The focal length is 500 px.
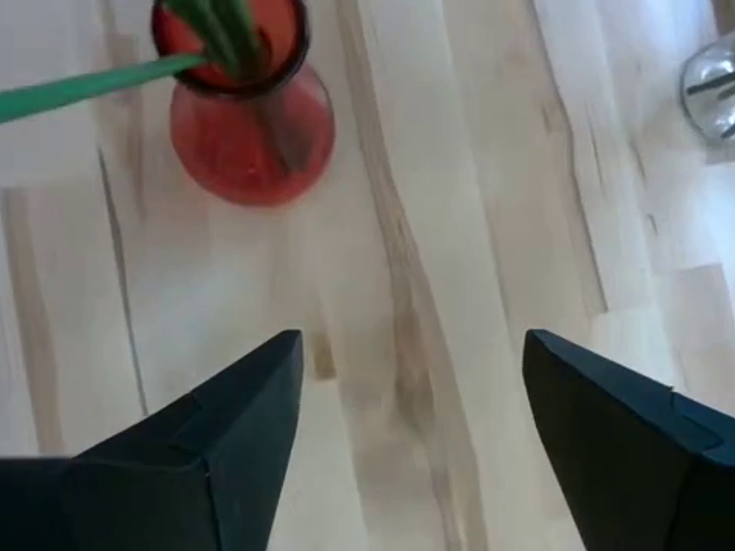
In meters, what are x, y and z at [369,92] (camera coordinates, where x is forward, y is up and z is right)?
(0.247, 0.091, 0.001)

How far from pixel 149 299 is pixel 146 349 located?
0.90 inches

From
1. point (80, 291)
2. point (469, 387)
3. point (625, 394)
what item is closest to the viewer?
point (625, 394)

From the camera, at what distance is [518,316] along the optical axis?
0.253 metres

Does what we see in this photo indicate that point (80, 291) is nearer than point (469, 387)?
Yes

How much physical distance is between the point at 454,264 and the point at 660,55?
0.170 meters

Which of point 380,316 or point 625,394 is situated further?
point 380,316

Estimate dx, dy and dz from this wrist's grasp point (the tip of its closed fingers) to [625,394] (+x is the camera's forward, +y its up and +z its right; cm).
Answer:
(-3.4, 0.0, 2.6)

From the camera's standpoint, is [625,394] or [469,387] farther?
[469,387]

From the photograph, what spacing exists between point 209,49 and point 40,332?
15.8 cm

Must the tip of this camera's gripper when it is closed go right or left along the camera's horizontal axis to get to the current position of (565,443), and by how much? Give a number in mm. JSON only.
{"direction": "right", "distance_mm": 23}

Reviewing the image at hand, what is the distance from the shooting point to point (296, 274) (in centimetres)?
23.8

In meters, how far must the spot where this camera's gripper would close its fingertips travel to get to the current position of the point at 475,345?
0.147

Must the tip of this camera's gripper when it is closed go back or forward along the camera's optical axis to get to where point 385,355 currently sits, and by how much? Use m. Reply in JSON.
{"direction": "forward", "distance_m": 0.134}

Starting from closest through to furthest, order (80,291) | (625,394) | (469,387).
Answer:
(625,394) < (80,291) < (469,387)

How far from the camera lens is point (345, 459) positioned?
0.238 m

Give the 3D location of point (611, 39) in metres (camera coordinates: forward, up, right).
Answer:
(0.268, 0.130, 0.134)

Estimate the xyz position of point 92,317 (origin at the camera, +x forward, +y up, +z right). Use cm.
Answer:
(22.4, -1.9, -12.2)

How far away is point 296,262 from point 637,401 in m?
0.183

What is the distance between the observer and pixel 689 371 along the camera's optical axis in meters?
0.267

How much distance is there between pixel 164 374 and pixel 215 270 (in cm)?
5.2

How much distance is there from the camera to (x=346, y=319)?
24.1cm

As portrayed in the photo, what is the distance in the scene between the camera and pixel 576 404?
0.085 meters

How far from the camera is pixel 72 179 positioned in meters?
0.225

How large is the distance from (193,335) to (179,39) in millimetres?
134

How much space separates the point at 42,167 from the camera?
223mm

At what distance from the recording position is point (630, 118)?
10.52 inches
